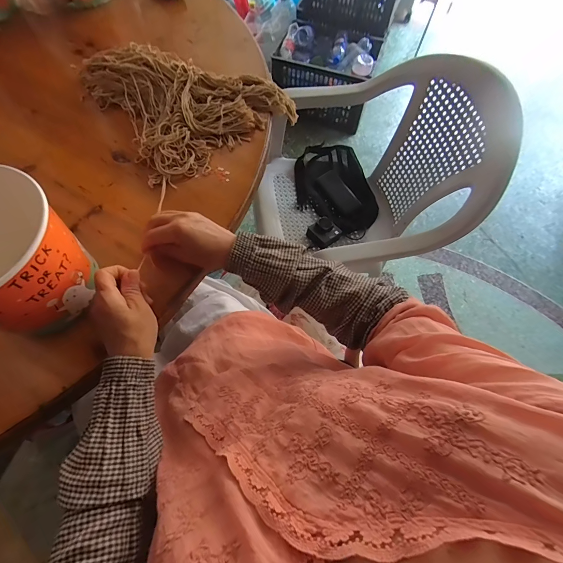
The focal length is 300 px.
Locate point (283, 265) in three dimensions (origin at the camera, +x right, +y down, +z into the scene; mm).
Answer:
(2, -20, 384)

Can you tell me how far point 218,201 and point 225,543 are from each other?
15.90 inches

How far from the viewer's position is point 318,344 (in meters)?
0.575

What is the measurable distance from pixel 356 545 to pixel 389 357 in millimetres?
179

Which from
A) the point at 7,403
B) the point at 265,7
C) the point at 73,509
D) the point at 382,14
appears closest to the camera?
the point at 73,509

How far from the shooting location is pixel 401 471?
0.665ft

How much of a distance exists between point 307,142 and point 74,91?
1.230 metres

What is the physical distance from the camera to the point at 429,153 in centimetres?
74.8

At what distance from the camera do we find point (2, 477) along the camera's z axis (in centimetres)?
96.4

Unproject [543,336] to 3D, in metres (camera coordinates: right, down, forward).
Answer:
(1.034, 0.215, 1.187)

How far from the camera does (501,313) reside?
4.034 feet

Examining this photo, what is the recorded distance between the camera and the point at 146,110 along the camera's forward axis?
1.737 feet

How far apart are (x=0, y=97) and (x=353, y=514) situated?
0.860m

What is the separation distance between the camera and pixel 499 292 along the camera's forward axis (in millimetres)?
1264

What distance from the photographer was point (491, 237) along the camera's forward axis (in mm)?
1375

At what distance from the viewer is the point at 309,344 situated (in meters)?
0.569

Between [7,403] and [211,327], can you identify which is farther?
[211,327]

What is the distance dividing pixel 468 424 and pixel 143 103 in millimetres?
643

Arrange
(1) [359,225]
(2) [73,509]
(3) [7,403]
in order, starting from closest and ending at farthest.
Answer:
(2) [73,509]
(3) [7,403]
(1) [359,225]

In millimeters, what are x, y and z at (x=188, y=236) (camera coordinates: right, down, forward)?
(-114, -55, 369)

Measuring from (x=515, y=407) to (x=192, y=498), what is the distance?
0.260 metres

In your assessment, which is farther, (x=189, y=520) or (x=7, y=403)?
(x=7, y=403)

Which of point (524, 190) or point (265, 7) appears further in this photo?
point (265, 7)
